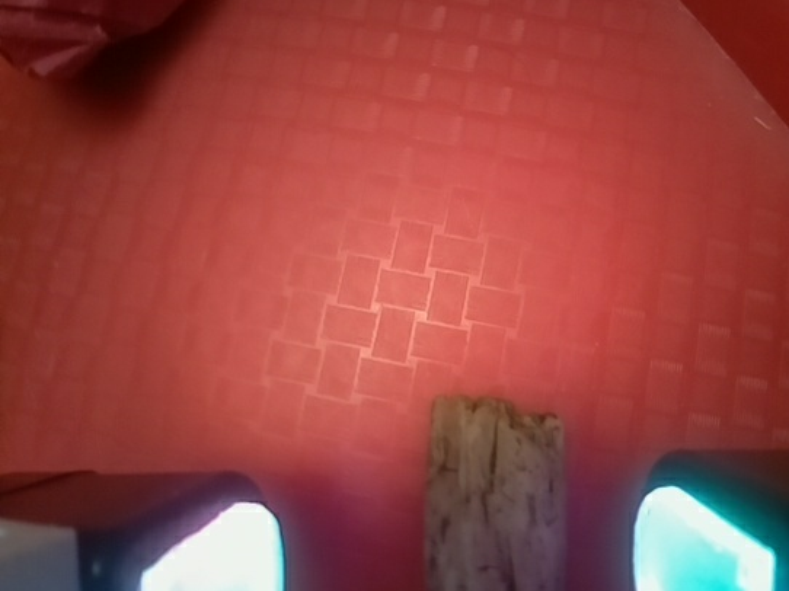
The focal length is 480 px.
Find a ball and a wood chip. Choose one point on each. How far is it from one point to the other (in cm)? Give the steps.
Ball: pixel (88, 15), depth ≈ 7.6 cm
Wood chip: pixel (494, 524), depth ≈ 7.6 cm
Gap in the image plane ≈ 11.2 cm
Depth gap = 7.6 − 7.6 = 0.0 cm
Straight-line distance = √(gap in the image plane² + depth gap²) = √(11.2² + 0.0²) = 11.2 cm
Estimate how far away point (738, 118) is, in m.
0.098
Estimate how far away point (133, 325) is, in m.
0.091
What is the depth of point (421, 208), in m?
0.094
